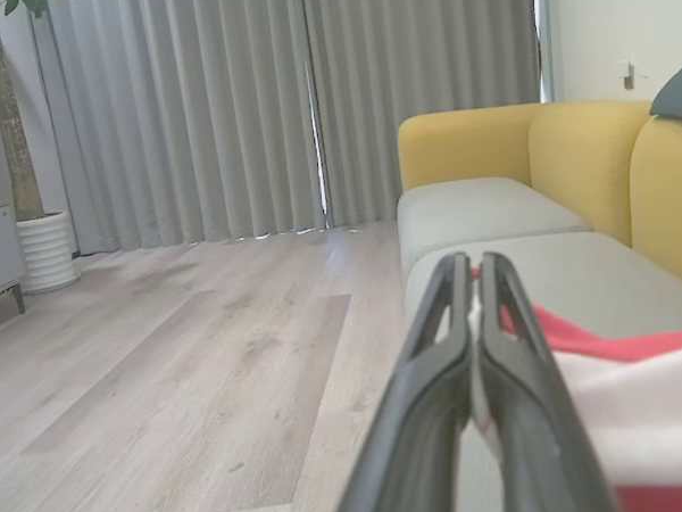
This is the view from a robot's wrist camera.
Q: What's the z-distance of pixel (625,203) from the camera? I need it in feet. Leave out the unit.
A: 4.6
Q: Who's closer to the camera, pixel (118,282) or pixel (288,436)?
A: pixel (288,436)
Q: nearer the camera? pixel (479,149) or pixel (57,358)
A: pixel (57,358)
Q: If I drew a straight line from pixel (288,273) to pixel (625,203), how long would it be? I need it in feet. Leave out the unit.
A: 5.6
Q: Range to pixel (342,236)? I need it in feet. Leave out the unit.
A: 11.1
